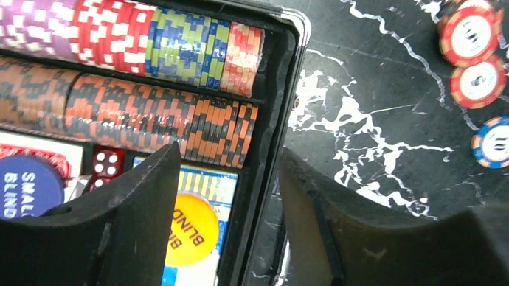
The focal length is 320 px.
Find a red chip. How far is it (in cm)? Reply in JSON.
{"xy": [479, 79], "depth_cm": 22.2}
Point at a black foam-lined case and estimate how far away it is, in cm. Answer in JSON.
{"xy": [284, 23], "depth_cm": 17.8}
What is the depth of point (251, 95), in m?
0.18
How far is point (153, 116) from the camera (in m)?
0.17
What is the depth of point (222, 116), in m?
0.18
